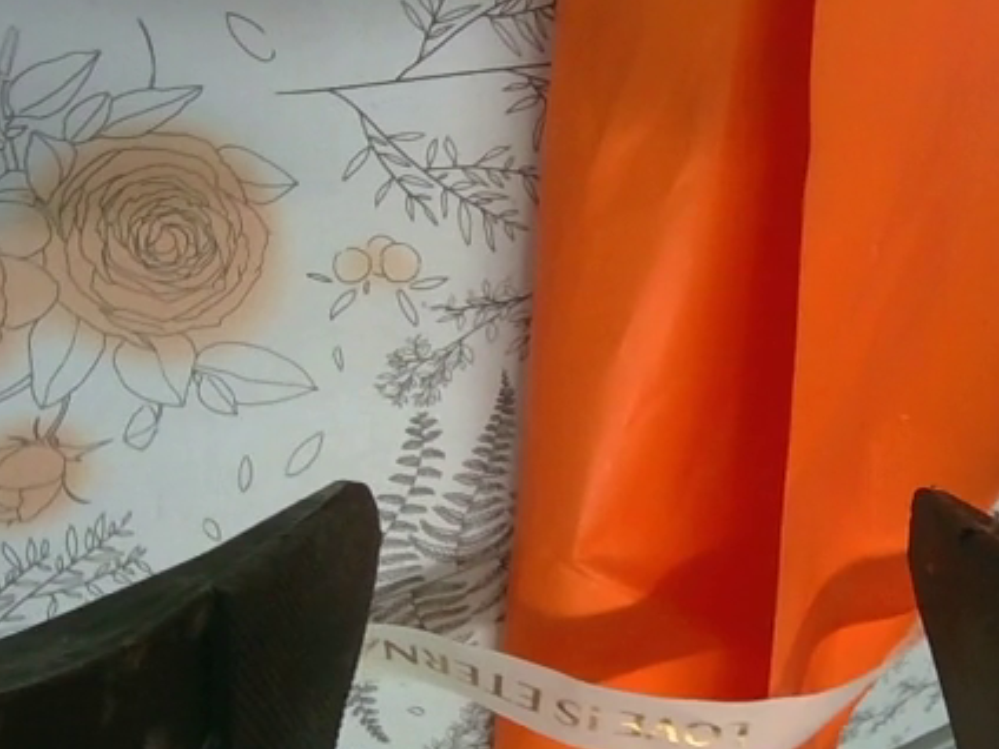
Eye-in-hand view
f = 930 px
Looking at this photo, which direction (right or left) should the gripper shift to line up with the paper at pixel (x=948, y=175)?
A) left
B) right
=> B) right
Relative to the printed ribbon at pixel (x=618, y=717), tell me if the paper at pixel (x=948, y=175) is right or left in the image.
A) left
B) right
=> B) right
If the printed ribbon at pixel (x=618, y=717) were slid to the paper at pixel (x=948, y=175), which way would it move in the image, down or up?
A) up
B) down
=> A) up
